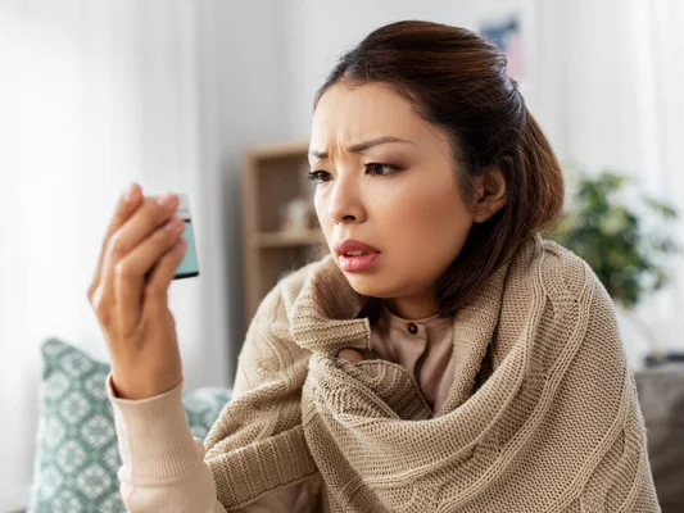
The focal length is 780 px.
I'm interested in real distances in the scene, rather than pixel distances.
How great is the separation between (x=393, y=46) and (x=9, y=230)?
5.47 ft

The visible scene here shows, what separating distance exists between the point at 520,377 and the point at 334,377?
0.23 meters

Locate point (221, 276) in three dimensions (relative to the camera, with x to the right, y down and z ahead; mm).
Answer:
(-516, 85, 3359)

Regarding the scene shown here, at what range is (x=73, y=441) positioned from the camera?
152 cm

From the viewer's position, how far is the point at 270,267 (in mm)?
3663

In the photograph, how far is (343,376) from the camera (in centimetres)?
101

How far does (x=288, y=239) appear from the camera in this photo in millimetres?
3469

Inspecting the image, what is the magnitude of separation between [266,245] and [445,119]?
8.55ft

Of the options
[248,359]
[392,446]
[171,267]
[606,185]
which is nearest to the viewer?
[171,267]

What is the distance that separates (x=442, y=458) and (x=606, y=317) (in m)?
0.31

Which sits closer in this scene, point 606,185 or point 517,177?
point 517,177

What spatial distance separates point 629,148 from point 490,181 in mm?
2275

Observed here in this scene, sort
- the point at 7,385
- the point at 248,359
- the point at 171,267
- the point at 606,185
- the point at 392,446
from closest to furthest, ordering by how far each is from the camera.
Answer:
the point at 171,267, the point at 392,446, the point at 248,359, the point at 7,385, the point at 606,185

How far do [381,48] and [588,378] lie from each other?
0.51 meters

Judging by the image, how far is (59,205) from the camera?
2.54 m

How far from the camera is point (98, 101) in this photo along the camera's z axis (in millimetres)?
2733

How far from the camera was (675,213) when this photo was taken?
9.04ft

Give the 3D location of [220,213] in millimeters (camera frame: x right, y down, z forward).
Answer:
(-534, -188, 3437)

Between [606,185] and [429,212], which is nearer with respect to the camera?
[429,212]

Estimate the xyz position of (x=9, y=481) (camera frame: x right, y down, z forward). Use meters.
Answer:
(-0.97, 0.66, 2.29)

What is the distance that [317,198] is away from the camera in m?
1.06

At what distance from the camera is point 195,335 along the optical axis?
3177 mm
